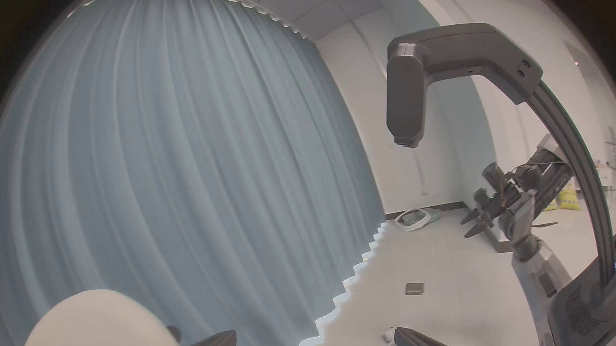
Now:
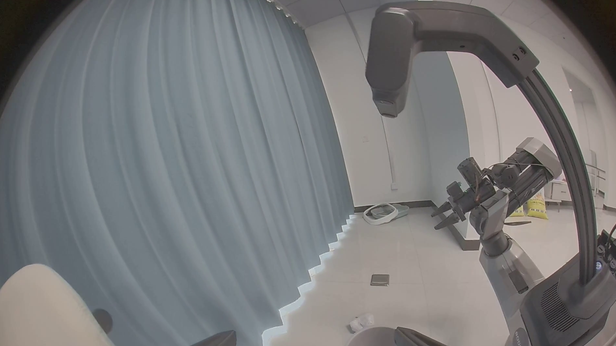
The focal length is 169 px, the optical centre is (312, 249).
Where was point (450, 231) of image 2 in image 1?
[484, 233]
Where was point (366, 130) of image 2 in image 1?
[389, 136]
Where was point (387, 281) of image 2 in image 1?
[422, 289]
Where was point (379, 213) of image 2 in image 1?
[411, 219]
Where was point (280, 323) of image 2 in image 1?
[316, 334]
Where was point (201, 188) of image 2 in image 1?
[240, 211]
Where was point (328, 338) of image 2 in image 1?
out of view
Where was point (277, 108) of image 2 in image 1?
[302, 127]
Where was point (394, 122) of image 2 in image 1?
hidden
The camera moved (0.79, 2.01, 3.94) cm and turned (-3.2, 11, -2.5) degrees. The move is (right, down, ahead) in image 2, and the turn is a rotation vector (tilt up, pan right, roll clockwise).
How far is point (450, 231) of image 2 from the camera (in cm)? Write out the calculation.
Match in image 1: (484, 233)
Lens distortion: too large to triangulate
Depth by eye ≈ 130.2 cm
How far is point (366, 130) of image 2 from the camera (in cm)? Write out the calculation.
Match in image 1: (389, 136)
Lens distortion: too large to triangulate
Depth by eye ≈ 183.9 cm
